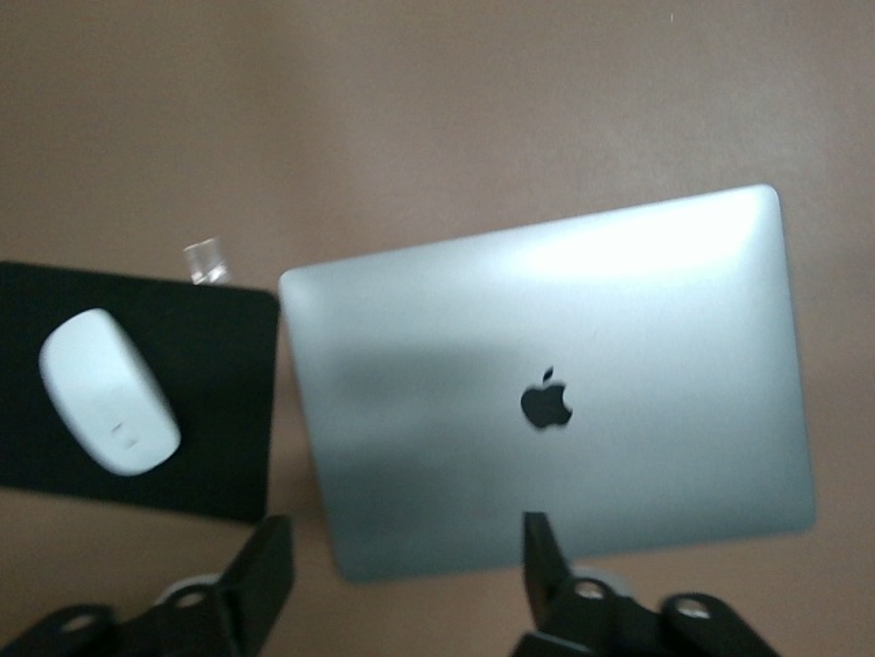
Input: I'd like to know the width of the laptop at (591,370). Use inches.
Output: 8.3 in
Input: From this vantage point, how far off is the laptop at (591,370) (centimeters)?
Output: 32.4 cm
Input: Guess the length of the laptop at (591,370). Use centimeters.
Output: 30.3 cm
